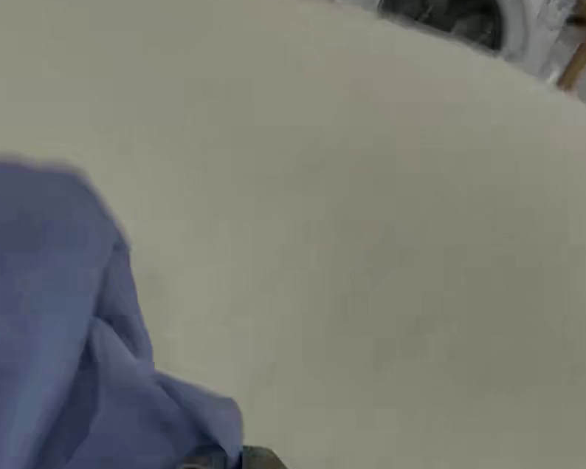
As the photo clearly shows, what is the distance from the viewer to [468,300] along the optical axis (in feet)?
0.756

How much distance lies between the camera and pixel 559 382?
206 millimetres

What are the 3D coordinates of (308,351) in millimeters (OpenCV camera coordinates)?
(8, 53, 185)

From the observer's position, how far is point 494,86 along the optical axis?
49.1 centimetres

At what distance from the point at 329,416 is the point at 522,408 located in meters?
0.110

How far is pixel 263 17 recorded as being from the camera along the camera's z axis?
467 millimetres

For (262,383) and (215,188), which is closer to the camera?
(262,383)

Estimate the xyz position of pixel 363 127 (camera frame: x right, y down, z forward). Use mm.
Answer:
(57, -85, 327)

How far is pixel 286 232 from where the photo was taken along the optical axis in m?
0.231

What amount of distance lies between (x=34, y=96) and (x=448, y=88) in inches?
16.02

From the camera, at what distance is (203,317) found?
0.603 ft

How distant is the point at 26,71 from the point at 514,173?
0.434 m

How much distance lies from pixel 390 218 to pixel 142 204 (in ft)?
0.489

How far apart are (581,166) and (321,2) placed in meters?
0.420

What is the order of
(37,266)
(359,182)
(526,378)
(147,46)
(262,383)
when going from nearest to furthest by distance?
(37,266), (262,383), (526,378), (359,182), (147,46)

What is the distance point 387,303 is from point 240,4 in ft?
1.474

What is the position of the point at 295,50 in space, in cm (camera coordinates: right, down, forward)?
(0.7, -18.9, 40.8)

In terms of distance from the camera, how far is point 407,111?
0.366 meters

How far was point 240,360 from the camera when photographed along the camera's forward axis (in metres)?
0.175

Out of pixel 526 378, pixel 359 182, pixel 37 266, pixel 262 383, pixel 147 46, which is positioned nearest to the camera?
pixel 37 266

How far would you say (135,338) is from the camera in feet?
0.560

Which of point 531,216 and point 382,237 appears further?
point 531,216

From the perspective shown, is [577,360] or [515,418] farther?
[577,360]
